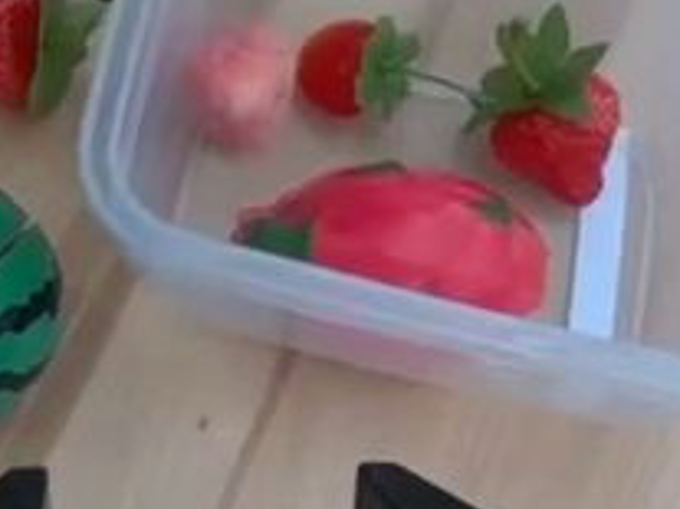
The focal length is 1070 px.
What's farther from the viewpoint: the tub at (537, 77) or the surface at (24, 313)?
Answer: That's the tub at (537, 77).
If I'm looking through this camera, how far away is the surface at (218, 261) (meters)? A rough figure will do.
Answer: Maybe 0.21 m.
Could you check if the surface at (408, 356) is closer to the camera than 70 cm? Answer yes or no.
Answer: Yes
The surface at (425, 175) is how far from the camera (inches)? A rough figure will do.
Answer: 10 in, roughly.
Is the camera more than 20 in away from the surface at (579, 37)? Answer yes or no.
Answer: No
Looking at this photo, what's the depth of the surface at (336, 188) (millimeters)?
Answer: About 260 mm.
